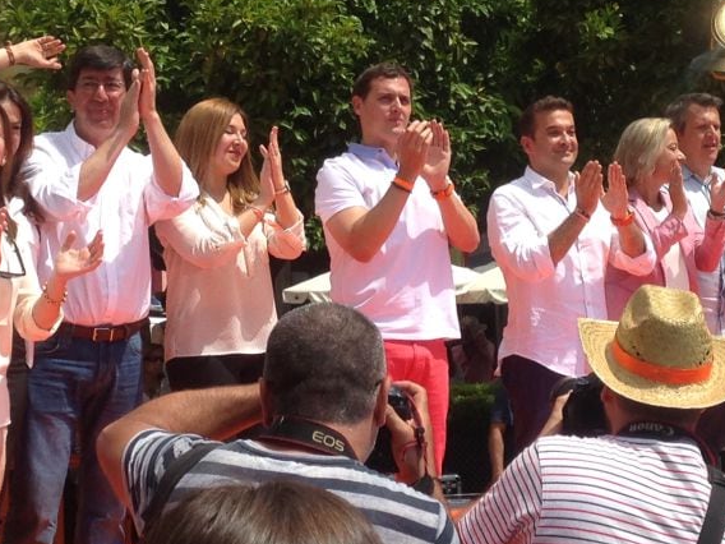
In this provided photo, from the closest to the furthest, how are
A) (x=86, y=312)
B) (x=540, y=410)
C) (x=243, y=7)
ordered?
(x=86, y=312), (x=540, y=410), (x=243, y=7)

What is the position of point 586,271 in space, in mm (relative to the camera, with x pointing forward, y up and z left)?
(5826, 2, -835)

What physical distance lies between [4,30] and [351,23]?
2.62 metres

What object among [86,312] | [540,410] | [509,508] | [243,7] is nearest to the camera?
[509,508]

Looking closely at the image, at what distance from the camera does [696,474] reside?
321 centimetres

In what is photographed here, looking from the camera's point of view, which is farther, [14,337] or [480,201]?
[480,201]

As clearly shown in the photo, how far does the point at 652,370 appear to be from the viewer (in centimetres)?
350

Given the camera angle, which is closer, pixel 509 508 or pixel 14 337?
pixel 509 508

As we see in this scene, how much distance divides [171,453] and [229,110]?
282 centimetres

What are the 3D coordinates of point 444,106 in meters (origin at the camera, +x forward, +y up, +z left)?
(11.52, 1.22, -0.61)

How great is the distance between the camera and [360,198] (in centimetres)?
554

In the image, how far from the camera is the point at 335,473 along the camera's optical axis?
2747mm

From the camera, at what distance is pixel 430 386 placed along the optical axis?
5.47 meters

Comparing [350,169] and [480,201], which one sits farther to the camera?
[480,201]

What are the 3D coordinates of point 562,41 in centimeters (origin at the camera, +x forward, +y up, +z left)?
(1195, 176, -152)

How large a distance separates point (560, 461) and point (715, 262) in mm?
3125

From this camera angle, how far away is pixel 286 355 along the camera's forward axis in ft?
9.65

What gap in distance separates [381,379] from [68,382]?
2005mm

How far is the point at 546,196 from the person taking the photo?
598 centimetres

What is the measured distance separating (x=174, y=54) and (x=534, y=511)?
27.3 ft

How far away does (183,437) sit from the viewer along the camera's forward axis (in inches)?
118

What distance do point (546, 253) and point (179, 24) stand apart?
6286mm

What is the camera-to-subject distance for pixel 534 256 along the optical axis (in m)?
5.62
